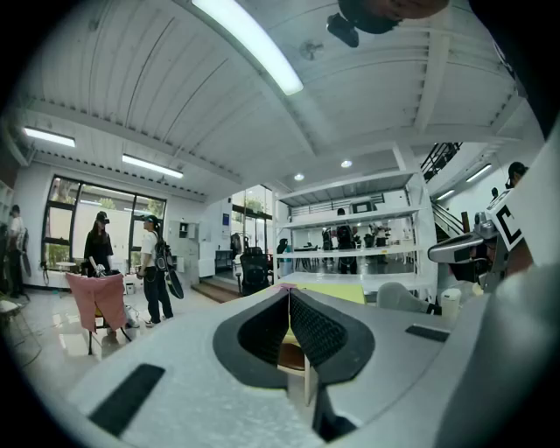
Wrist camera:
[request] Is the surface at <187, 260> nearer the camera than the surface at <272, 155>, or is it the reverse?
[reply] The surface at <272, 155>.
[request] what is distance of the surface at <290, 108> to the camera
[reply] 1.38 m.
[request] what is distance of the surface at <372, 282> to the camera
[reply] 1.35 m.
